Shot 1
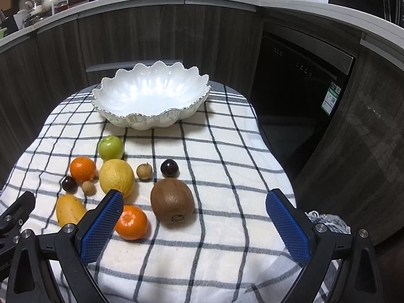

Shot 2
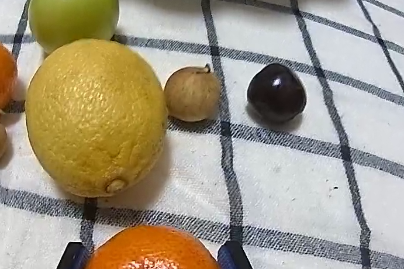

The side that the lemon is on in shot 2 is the left.
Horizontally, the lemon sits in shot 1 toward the left.
